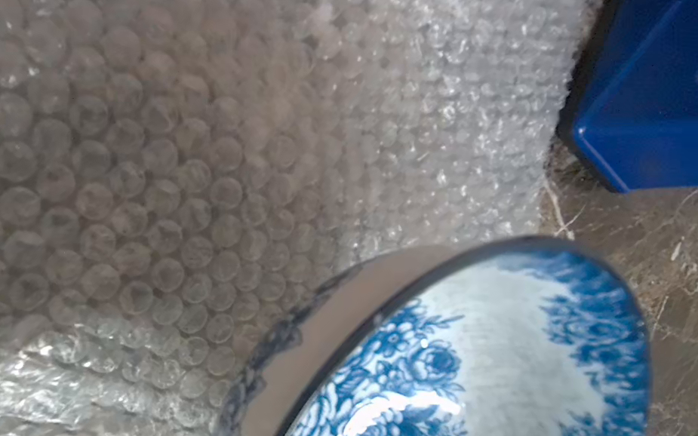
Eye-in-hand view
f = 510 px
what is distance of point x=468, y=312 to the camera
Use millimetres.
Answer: 138 mm
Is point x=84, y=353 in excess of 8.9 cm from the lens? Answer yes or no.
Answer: Yes
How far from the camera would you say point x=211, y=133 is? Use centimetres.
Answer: 14.8 cm
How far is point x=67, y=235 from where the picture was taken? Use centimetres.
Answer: 12.2 cm
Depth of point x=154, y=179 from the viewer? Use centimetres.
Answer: 13.8 cm
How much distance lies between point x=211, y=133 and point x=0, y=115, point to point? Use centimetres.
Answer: 5.7 cm
